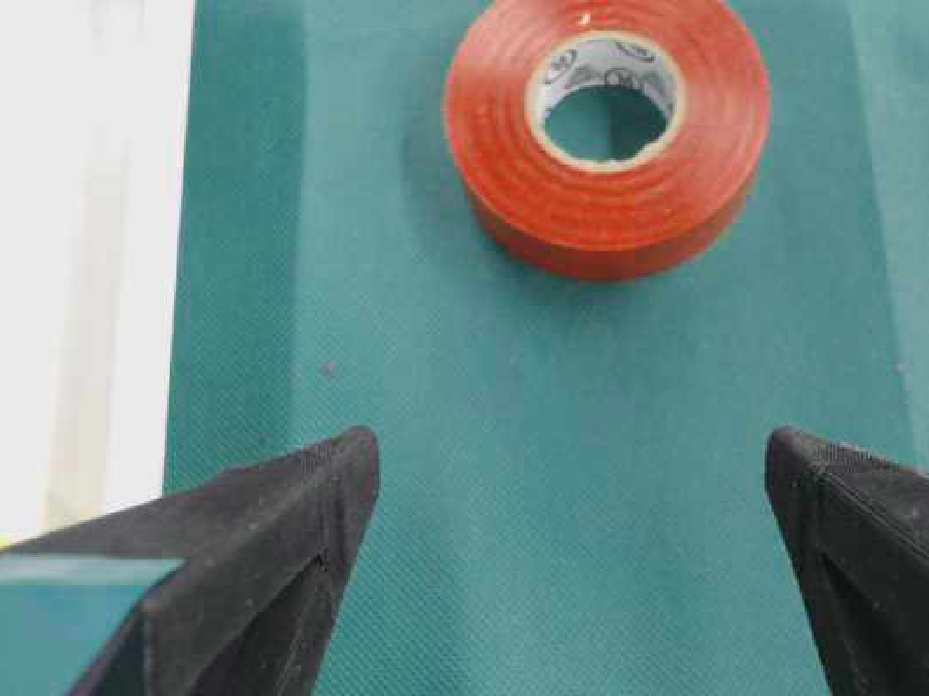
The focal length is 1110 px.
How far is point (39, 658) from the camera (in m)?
0.092
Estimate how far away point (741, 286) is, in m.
0.256
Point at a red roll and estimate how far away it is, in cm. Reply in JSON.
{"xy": [592, 221], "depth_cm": 24.2}
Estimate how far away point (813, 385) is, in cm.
24.8
